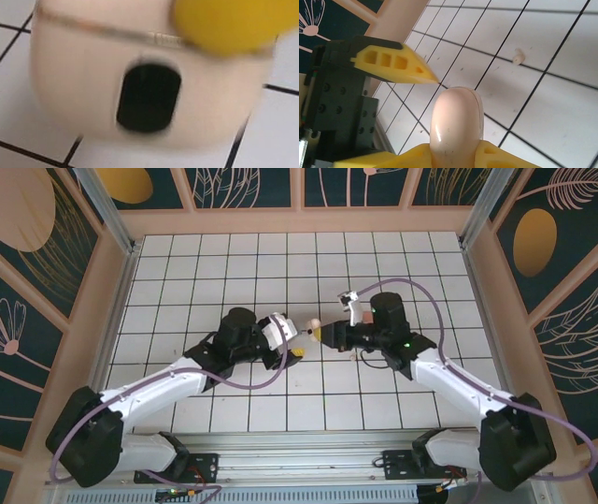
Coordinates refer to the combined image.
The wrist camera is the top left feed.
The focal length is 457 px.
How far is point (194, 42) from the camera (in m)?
0.090
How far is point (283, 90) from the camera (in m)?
0.302
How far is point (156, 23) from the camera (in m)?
0.090
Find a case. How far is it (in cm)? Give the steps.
Location: (130, 63)
Opposite edges: (31, 32), (272, 63)
Size in pixels = √((272 - 31)² + (63 - 32)²) = 243 px
Actual size ≈ 5.2 cm
Distance from the camera = focal length × actual size / size in pixels = 457 × 5.2 / 243 = 9.8 cm
